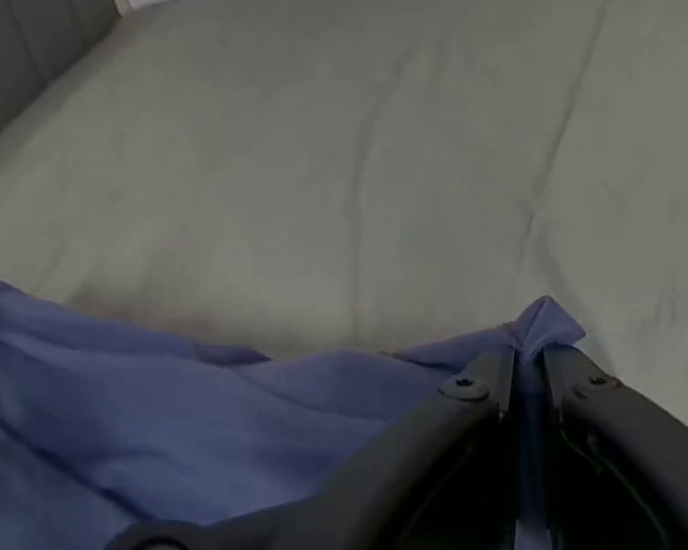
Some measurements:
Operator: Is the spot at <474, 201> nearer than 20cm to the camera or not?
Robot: no
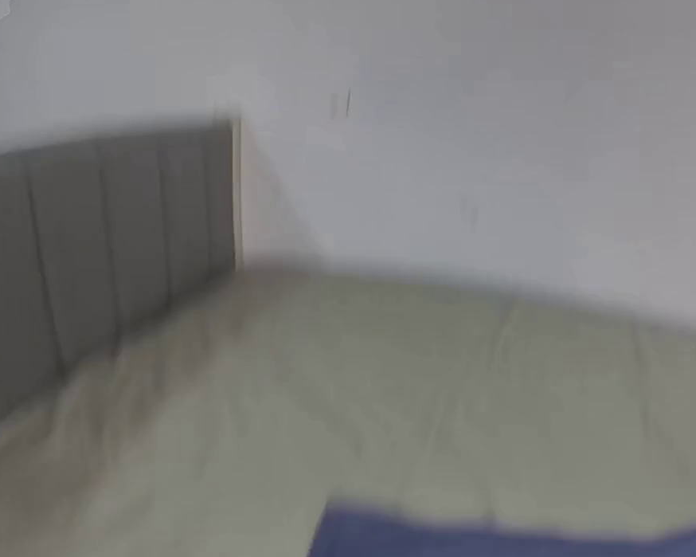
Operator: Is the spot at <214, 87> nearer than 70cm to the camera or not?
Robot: no
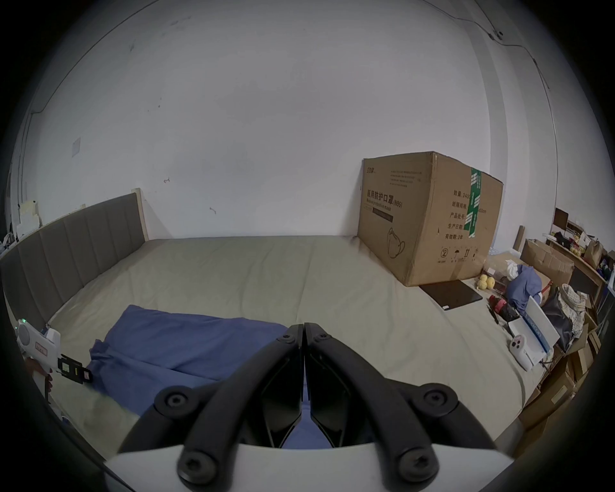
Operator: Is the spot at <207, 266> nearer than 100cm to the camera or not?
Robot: yes
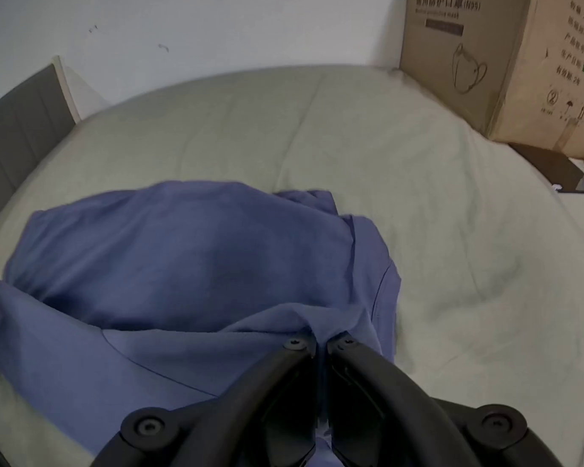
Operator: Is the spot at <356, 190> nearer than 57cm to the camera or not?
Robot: yes
